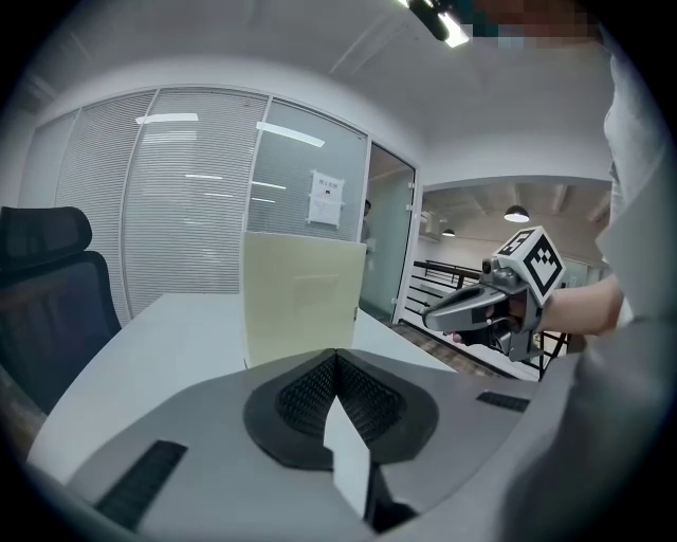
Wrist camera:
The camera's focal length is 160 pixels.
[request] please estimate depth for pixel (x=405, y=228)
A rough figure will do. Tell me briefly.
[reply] Roughly 2.1 metres from the viewpoint.
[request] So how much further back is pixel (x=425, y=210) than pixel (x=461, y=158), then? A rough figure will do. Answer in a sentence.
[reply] That's about 1.6 metres.
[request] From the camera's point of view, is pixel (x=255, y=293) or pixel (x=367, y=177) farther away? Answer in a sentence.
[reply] My answer is pixel (x=367, y=177).
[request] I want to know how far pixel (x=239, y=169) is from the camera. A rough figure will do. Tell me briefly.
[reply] Approximately 1.0 metres.
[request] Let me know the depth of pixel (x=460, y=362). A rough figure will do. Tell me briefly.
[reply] Approximately 1.4 metres.
